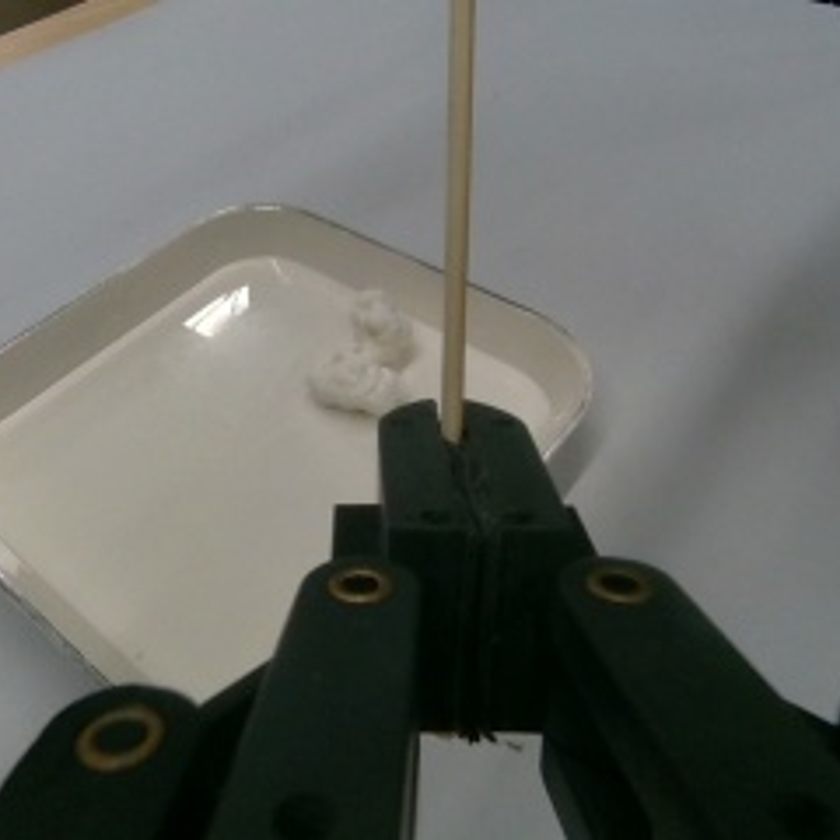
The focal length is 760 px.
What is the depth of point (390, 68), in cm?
37.9
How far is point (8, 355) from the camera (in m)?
0.225
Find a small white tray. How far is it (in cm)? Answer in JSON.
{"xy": [127, 460], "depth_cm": 21.5}
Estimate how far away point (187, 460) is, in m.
0.214
